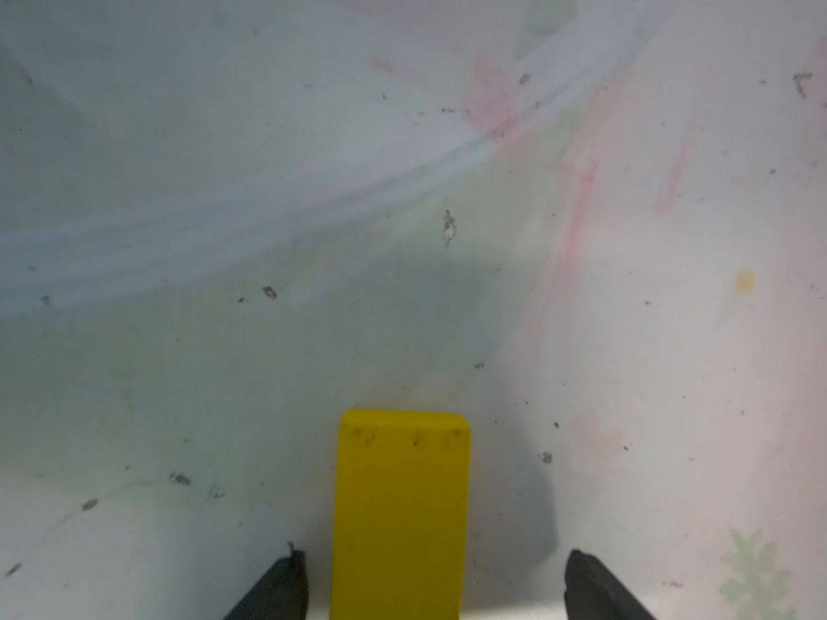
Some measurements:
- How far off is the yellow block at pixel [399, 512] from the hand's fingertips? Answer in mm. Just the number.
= 22
